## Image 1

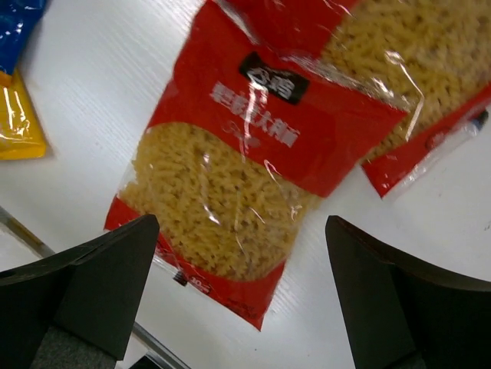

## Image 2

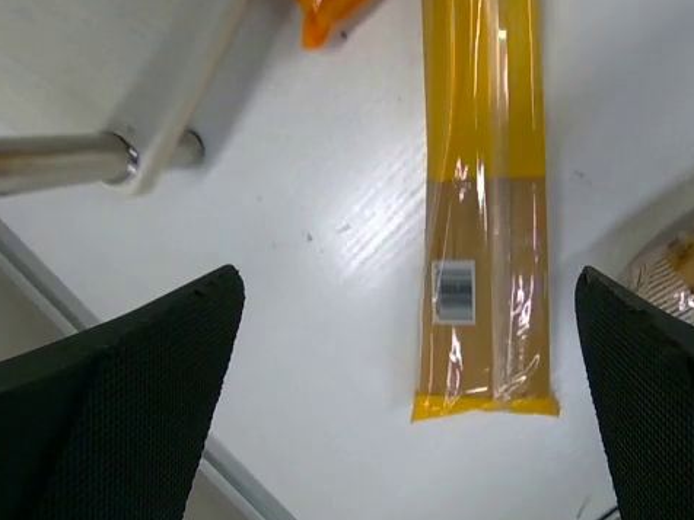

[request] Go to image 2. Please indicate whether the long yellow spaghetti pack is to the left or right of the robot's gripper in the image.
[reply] Right
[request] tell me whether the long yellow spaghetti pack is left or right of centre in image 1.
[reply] Left
